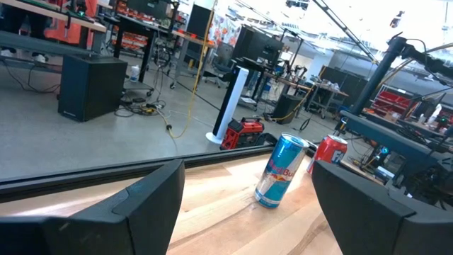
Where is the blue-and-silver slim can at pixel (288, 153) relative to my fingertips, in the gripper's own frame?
3.5 inches to the right, 4.4 inches down and 9.8 inches forward
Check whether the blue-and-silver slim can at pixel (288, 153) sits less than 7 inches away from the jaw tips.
no
